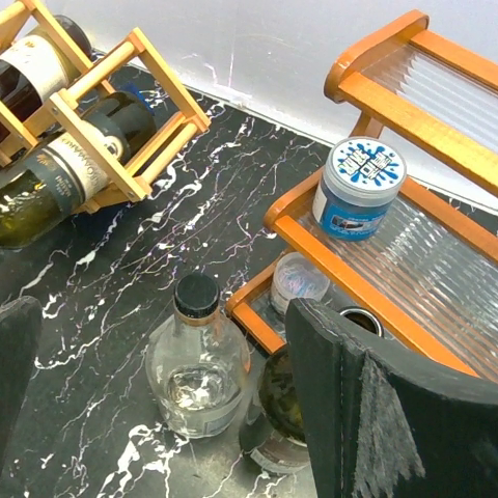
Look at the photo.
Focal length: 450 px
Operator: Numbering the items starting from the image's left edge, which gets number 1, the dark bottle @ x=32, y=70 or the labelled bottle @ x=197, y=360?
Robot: the dark bottle
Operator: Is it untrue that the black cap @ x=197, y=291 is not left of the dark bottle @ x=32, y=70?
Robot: no
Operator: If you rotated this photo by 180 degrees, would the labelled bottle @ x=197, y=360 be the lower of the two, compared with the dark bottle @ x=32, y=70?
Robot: no
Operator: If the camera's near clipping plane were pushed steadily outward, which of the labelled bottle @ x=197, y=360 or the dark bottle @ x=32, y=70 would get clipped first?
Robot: the labelled bottle
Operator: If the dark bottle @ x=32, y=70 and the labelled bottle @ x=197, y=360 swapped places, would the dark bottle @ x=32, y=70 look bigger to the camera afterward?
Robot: yes
